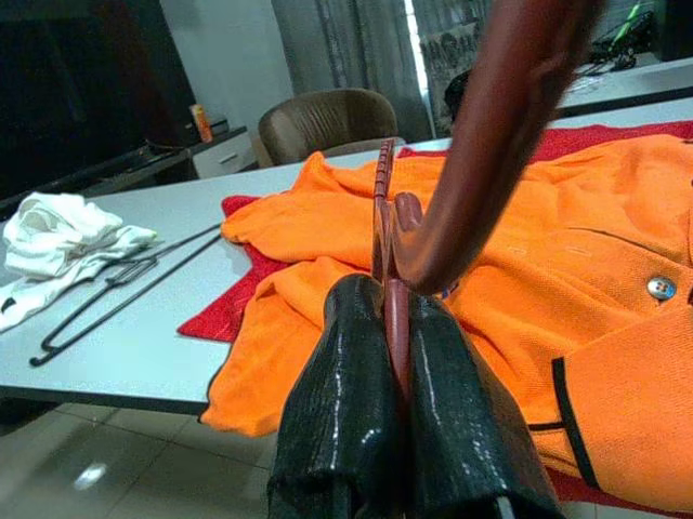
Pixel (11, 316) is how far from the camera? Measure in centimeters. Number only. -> 56.9
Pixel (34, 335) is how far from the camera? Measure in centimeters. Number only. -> 51.4
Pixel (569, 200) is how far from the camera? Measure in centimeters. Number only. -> 30.2
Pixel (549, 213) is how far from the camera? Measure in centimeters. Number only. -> 30.4
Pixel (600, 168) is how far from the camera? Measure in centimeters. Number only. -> 46.3
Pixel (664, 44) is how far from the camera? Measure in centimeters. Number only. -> 103.8
